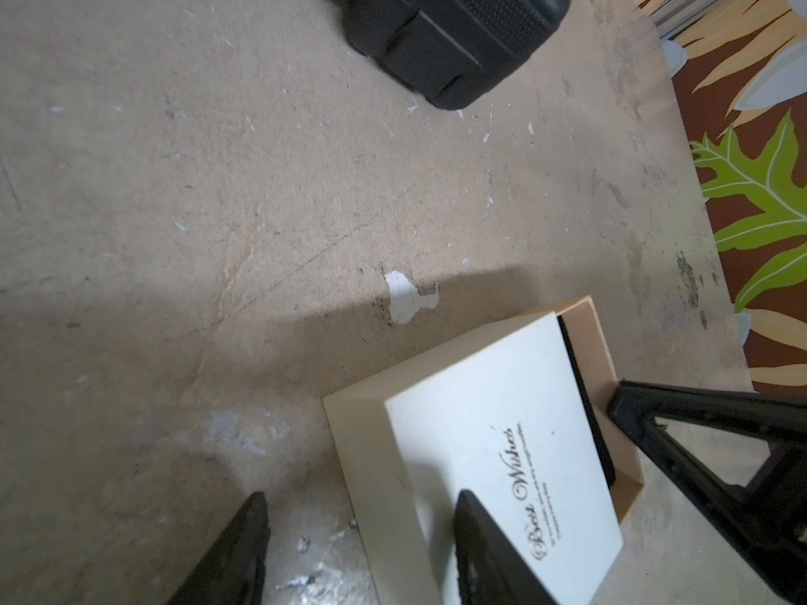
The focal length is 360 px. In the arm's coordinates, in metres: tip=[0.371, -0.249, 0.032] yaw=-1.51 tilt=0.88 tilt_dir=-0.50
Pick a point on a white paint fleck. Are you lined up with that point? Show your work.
White paint fleck: at (408, 301)
Where the gripper would land if lowered vertically: (326, 497)
Error right in the image ≈ 0.036 m
Error up in the image ≈ 0.066 m
Image right, in the arm's axes = (cos(yaw), sin(yaw)) = (cos(-1.51), sin(-1.51)) = (0.061, -0.998)
Image up, in the arm's axes = (-sin(yaw), cos(yaw)) = (0.998, 0.061)
Move = error right · image right + error up · image up = 0.036 · (0.061, -0.998) + 0.066 · (0.998, 0.061) = (0.068, -0.032) m
Goal = tip + move = (0.371, -0.249) + (0.068, -0.032) = (0.439, -0.281) m
Distance to move = √(0.068² + (-0.032)²) = 0.075 m
Lined up (within 0.02 m)? 0.075 ≥ 0.02, so no
